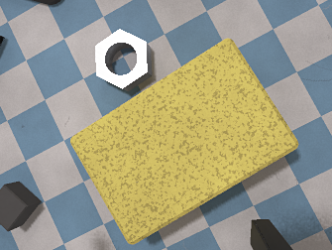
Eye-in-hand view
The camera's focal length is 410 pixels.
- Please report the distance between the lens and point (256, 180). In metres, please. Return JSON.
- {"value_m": 0.256}
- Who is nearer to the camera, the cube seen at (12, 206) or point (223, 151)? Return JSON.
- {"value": "point (223, 151)"}
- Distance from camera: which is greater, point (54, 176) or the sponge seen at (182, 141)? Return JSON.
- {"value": "point (54, 176)"}
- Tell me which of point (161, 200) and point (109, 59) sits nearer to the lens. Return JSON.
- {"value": "point (161, 200)"}
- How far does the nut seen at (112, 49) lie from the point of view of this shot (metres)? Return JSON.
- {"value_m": 0.260}
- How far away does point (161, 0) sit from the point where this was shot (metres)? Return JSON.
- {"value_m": 0.268}
